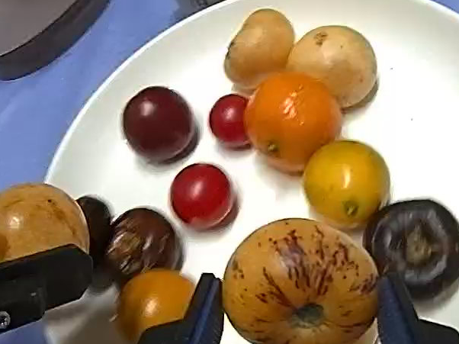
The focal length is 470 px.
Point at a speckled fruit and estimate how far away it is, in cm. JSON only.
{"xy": [301, 287], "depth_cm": 10.6}
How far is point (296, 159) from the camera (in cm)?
21.0
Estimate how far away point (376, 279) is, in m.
0.116
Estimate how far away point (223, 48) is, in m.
0.283
